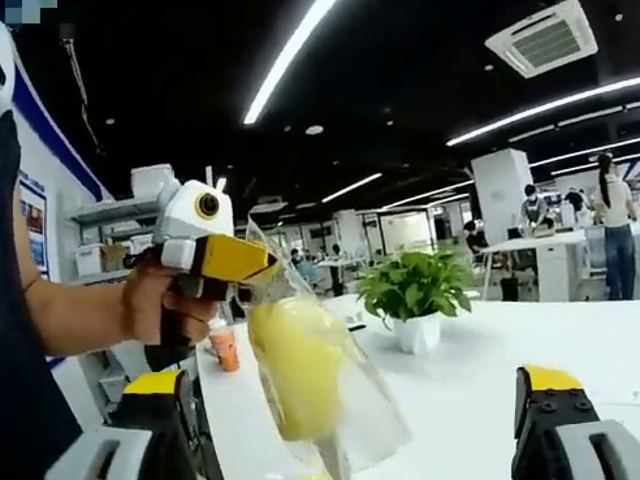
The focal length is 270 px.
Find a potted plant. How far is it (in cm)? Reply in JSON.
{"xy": [414, 294], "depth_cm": 69.6}
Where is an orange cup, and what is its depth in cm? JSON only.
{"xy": [224, 349], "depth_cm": 86.7}
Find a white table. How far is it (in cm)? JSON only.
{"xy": [481, 466], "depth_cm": 29.1}
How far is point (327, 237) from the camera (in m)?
5.97
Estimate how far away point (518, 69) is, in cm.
171.1
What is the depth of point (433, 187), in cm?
535.8
